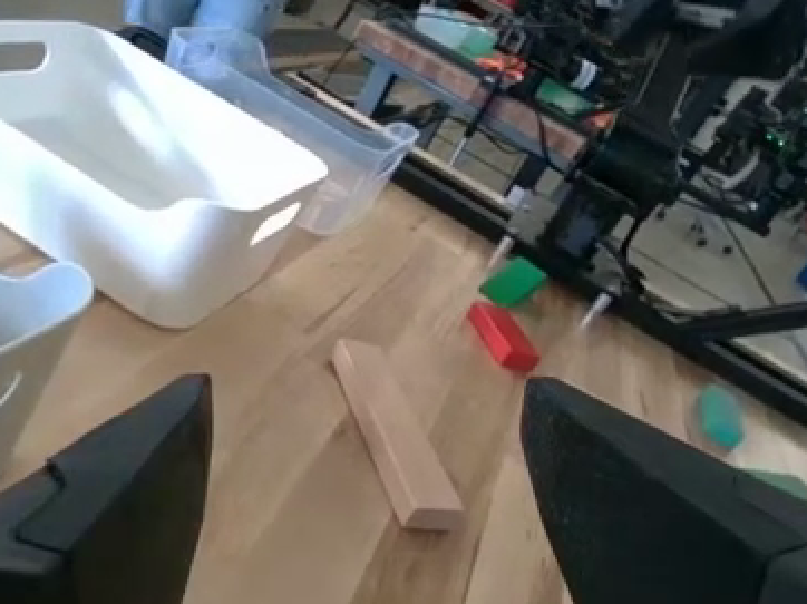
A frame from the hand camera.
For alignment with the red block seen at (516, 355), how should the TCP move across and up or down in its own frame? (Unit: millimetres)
Right 130 millimetres and down 162 millimetres

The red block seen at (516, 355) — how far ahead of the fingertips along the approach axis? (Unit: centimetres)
36.4 centimetres

